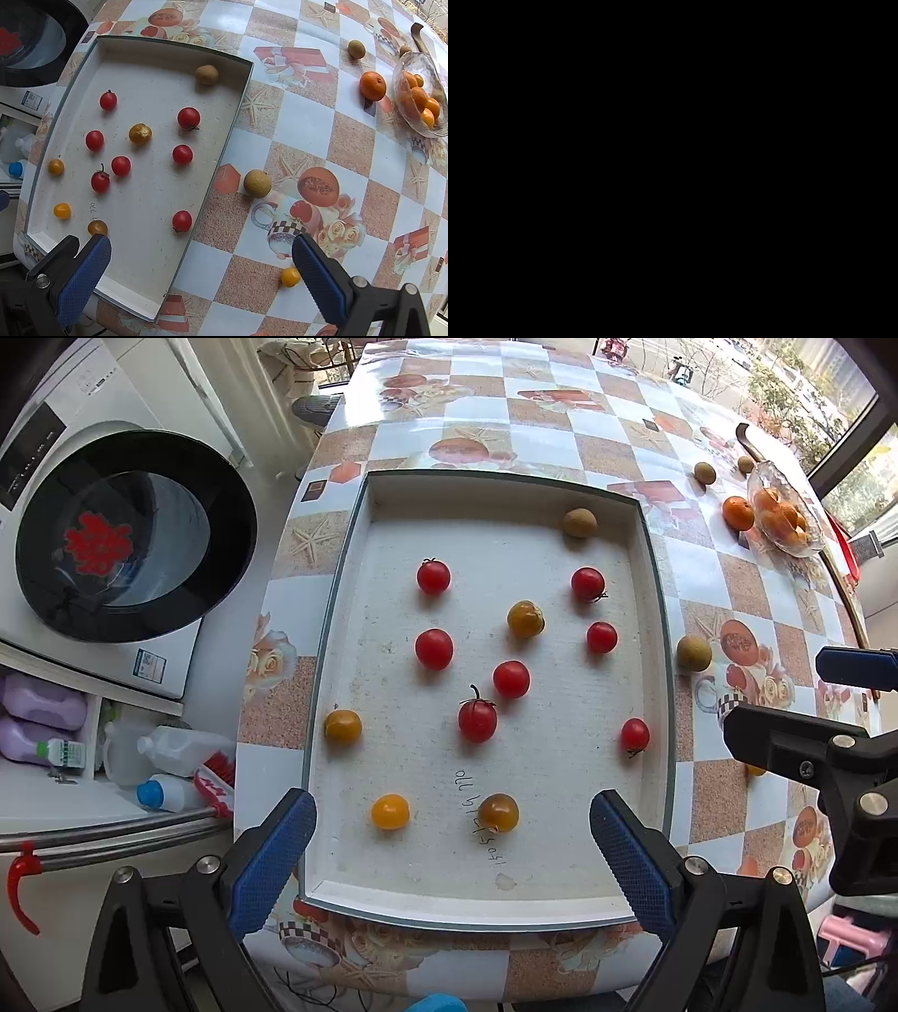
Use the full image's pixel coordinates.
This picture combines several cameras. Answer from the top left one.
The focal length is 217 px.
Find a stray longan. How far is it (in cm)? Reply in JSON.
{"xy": [256, 183], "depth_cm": 19.6}
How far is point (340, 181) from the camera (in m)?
0.206
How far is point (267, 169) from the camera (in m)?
0.218
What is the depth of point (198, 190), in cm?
22.2
